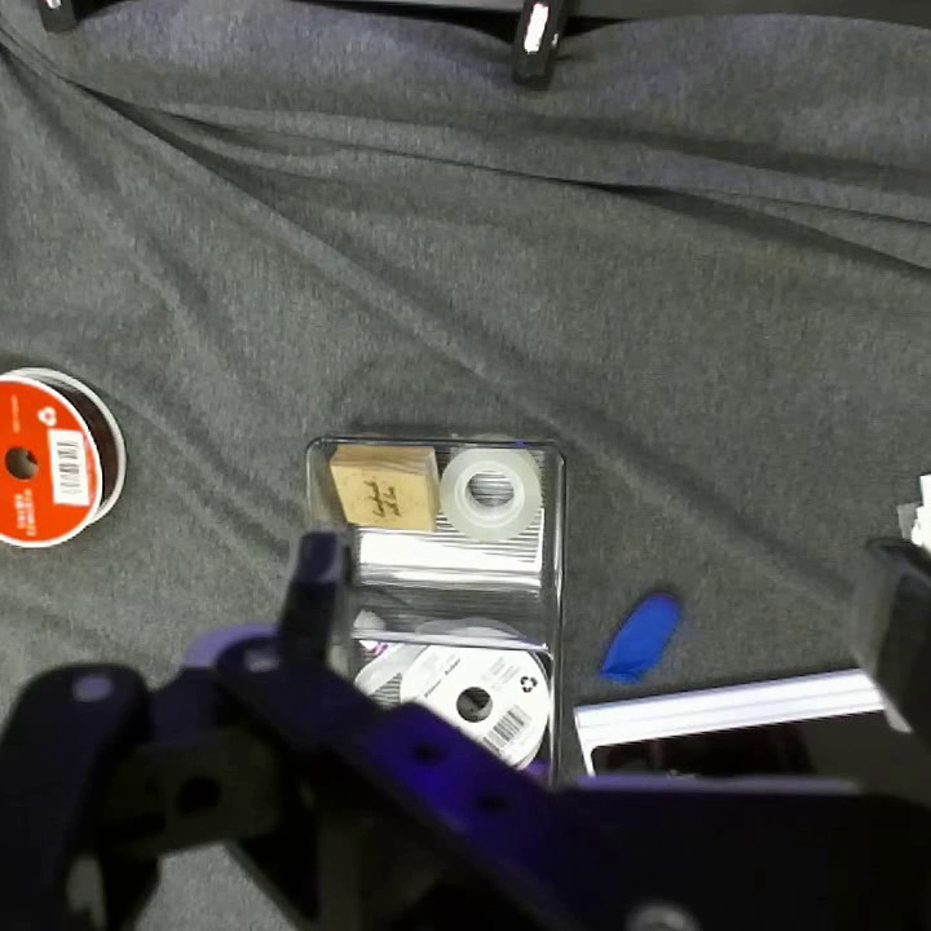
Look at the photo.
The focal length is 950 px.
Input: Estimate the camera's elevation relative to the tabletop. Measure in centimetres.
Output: 49.1
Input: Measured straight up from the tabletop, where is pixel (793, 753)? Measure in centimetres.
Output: 1.6
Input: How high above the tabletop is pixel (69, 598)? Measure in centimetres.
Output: 0.0
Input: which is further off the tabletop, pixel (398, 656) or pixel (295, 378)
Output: pixel (398, 656)
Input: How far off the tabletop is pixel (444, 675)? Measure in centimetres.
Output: 3.3
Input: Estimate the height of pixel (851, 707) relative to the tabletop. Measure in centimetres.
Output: 1.7
